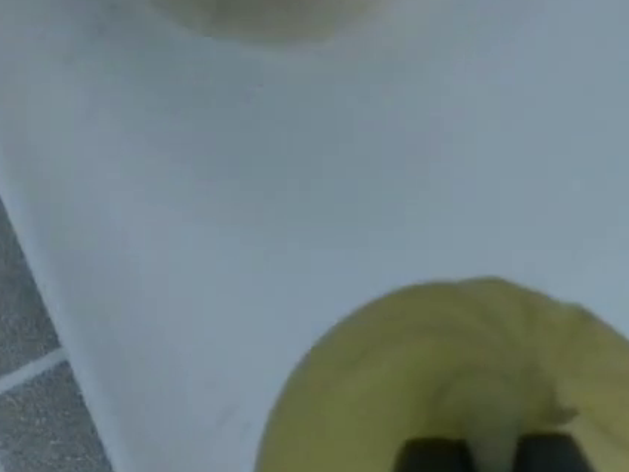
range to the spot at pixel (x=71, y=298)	0.249 m
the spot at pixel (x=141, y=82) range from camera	0.248 m
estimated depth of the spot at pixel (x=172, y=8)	0.218 m
